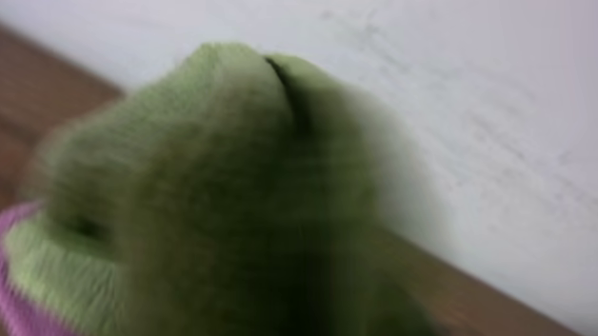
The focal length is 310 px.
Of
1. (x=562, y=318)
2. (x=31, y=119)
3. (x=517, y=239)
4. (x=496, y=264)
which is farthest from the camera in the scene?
(x=562, y=318)

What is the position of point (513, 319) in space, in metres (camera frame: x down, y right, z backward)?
(0.189, 0.267, -0.380)

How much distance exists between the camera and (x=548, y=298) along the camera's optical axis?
1.300 ft

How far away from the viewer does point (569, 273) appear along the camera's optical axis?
359 mm

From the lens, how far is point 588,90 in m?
0.228

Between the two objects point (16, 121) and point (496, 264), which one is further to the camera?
point (496, 264)

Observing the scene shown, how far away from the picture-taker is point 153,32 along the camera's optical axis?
287 millimetres

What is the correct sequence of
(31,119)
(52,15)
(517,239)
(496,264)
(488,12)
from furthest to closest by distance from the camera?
(496,264), (517,239), (52,15), (31,119), (488,12)

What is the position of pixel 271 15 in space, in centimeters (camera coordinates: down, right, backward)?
(-12.0, -2.1, -24.2)

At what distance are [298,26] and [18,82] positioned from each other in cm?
22.5

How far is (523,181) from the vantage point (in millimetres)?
291

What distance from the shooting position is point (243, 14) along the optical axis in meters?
0.248

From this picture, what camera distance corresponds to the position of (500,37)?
0.713 feet

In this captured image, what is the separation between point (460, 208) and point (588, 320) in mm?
280

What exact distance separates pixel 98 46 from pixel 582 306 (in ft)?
2.093

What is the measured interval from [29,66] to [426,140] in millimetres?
345

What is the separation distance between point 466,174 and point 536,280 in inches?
8.00

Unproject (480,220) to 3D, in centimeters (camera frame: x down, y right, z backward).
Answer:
(5.7, 19.7, -33.3)

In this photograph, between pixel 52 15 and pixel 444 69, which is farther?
pixel 52 15

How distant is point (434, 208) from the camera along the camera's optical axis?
336mm

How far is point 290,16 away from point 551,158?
0.256 metres

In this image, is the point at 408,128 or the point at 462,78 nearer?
the point at 462,78

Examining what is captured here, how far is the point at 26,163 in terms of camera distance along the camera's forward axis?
0.216 m
